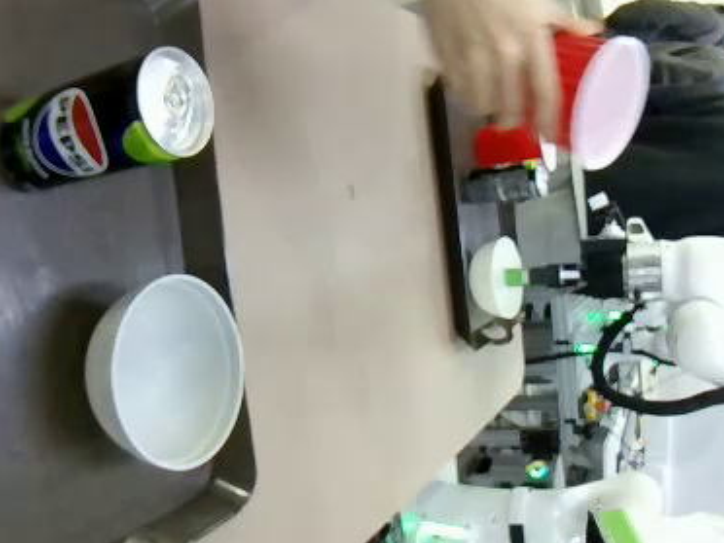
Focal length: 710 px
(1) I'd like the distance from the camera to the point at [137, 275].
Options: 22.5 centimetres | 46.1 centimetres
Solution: 46.1 centimetres
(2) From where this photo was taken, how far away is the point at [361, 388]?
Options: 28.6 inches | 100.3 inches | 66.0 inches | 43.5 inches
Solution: 28.6 inches
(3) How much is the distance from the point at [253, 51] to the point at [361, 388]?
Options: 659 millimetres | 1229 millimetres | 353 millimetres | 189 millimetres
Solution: 353 millimetres
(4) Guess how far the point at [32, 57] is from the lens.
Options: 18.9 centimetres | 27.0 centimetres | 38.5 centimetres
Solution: 38.5 centimetres
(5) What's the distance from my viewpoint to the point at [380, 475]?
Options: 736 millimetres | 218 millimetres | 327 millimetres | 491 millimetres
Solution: 736 millimetres
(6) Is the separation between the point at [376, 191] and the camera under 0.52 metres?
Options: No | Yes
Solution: No
